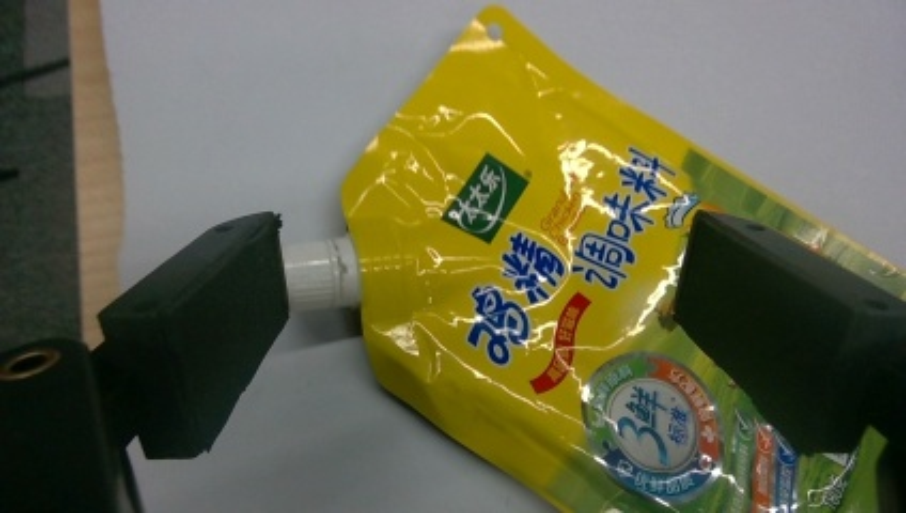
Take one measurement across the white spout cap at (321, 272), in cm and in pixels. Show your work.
True span ~ 2.0 cm
Edge pixels: (317, 241), (327, 309)
Apparent span = sqrt((327 - 317)**2 + (309 - 241)**2) = 69 px
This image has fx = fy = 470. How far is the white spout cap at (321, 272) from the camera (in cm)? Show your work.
Distance from the camera = focal length * true span / apparent span = 470 * 2.0 / 69 = 13.6 cm
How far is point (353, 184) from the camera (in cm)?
15.6
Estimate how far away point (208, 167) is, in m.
0.156
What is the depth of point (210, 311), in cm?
7.1
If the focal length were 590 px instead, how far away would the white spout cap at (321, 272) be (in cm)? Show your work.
Distance from the camera = focal length * true span / apparent span = 590 * 2.0 / 69 = 17.1 cm
